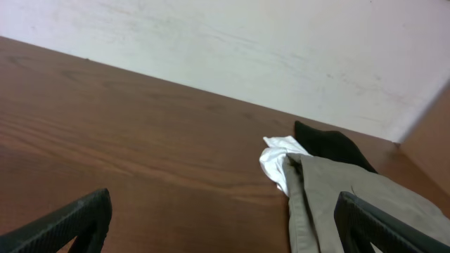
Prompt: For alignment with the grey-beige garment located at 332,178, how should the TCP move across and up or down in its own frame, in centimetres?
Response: Right 15.7 cm; down 13.5 cm

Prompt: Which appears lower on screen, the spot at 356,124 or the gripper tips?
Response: The gripper tips

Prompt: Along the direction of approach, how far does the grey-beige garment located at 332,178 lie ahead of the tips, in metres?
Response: 0.197 m

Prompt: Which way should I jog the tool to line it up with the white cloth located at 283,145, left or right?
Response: Right

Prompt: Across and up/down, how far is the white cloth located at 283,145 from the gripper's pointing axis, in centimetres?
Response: Right 12.2 cm; down 15.9 cm

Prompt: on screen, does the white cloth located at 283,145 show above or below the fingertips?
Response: Above

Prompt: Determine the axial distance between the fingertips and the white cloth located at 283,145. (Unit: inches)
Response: 13.3 in

